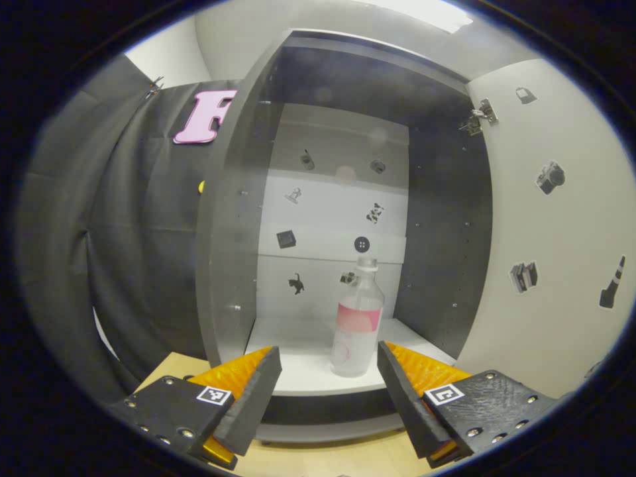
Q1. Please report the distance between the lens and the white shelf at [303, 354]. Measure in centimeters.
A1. 33.3 centimeters

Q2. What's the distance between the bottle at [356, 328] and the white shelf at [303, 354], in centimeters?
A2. 15.3 centimeters

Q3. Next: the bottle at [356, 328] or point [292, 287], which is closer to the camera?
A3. the bottle at [356, 328]

